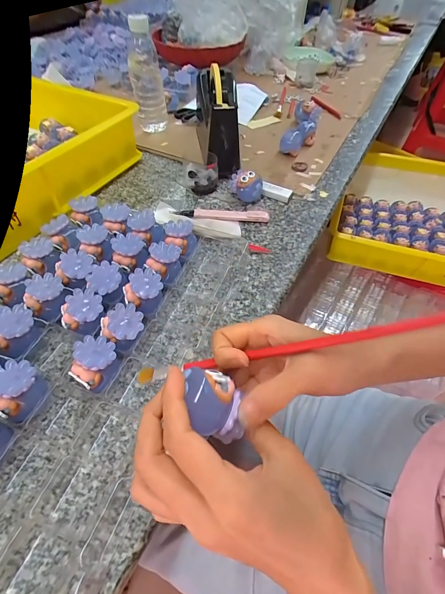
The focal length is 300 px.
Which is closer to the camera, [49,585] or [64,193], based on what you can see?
[49,585]

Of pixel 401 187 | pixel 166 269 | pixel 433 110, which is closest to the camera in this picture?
pixel 166 269

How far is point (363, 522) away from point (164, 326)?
0.278 meters

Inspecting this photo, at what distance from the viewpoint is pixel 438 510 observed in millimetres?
255

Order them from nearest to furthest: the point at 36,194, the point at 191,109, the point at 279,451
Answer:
1. the point at 279,451
2. the point at 36,194
3. the point at 191,109

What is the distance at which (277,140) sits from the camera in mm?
604

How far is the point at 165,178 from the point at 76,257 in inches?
9.77

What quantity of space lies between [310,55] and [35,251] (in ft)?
3.131

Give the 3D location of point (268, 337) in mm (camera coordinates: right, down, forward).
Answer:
(35, 30, 228)

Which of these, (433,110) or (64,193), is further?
(433,110)

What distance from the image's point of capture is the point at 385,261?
69.7 centimetres

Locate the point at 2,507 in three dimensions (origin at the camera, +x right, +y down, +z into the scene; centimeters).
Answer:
(-17.9, 17.1, 24.6)

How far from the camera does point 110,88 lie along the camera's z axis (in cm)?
77.8

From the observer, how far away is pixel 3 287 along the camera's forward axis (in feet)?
1.092

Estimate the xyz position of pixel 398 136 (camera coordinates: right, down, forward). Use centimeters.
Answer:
(119.1, -108.5, 205.5)

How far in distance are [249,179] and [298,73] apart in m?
0.545

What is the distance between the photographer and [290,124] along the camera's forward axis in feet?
2.168

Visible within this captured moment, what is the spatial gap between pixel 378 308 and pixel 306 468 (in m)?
0.604

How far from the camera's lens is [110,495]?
25.1cm

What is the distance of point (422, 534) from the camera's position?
25.2cm

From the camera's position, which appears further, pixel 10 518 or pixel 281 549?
pixel 10 518

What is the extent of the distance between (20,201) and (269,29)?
31.12 inches

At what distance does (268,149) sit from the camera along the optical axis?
59.1cm
